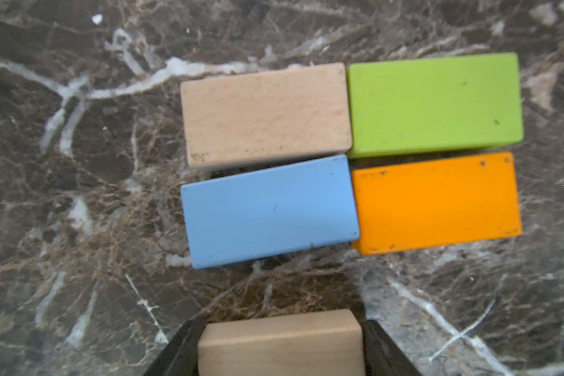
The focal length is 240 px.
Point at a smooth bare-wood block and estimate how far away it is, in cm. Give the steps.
Pixel: (286, 363)
Edge pixels: (198, 371), (363, 359)
Apparent size = sqrt((363 - 198)^2 + (371 - 359)^2) = 165 px
True size: about 5.8 cm
Distance from the camera = focal length * true size / apparent size = 240 * 5.8 / 165 = 8.4 cm
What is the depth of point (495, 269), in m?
0.099
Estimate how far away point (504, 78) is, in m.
0.084
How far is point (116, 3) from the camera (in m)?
0.100
